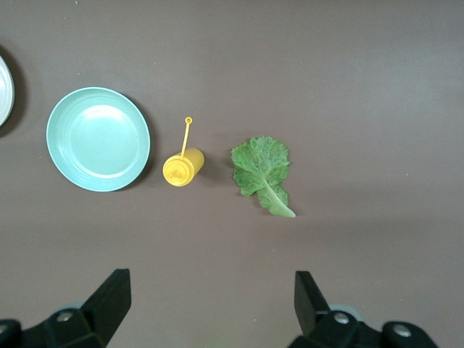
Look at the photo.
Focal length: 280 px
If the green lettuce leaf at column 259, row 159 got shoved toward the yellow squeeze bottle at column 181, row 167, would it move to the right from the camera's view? No
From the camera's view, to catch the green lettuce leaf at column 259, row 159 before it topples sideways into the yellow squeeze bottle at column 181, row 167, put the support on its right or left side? Left
